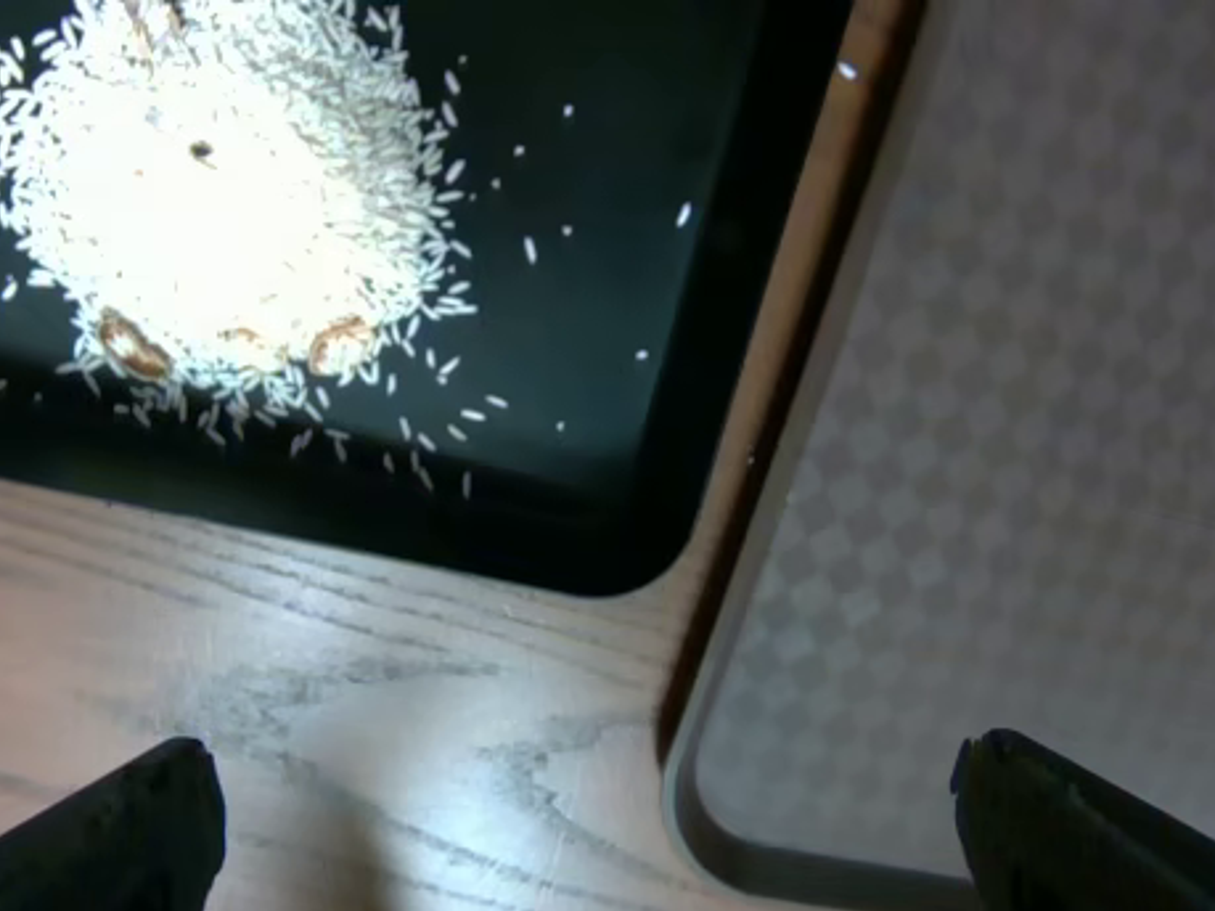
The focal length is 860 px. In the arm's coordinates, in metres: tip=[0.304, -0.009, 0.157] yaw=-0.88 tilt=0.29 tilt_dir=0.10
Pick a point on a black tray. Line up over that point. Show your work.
Black tray: at (686, 78)
Going straight down, the gripper lands at: (488, 472)
Gap right in the image ≈ 0.055 m
Gap up in the image ≈ 0.110 m
Image right, in the arm's axes = (cos(yaw), sin(yaw)) = (cos(-0.88), sin(-0.88)) = (0.637, -0.771)
Image up, in the arm's axes = (-sin(yaw), cos(yaw)) = (0.771, 0.637)
Move = gap right × image right + gap up × image up = 0.055 × (0.637, -0.771) + 0.110 × (0.771, 0.637) = (0.120, 0.028) m
Goal = tip + move = (0.304, -0.009) + (0.120, 0.028) = (0.424, 0.019) m
Length of the move = √(0.120² + 0.028²) = 0.123 m
Lined up before moving (within 0.02 m)? 0.123 ≥ 0.02, so no
